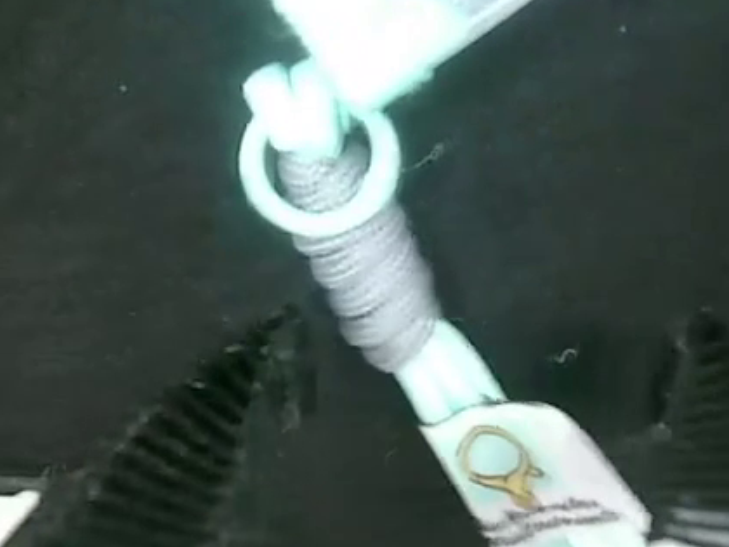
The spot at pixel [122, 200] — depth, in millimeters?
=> 126
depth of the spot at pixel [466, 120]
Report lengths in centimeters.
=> 11.9
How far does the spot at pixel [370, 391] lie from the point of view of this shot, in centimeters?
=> 14.1
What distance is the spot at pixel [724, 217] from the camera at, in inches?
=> 4.9
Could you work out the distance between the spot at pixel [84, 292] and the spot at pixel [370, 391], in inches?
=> 2.0
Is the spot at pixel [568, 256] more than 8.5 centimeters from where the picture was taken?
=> Yep
